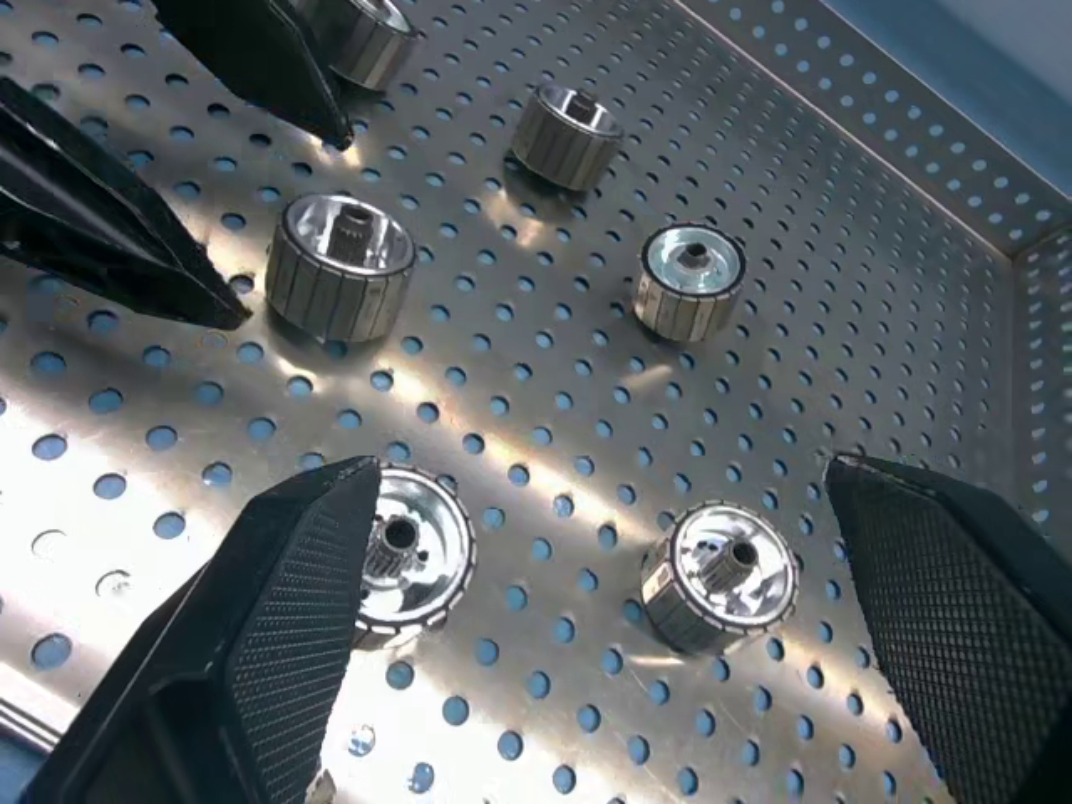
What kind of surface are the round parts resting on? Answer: A perforated metal tray
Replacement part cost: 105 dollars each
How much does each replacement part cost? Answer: 105 dollars
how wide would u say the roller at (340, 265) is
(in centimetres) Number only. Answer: 3.8
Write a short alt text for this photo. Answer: Shiny round metallic parts with ridged sides stand among black gripper fingers.
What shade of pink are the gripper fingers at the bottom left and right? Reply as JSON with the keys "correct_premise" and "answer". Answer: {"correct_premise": false, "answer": "The gripper fingers are black, not pink."}
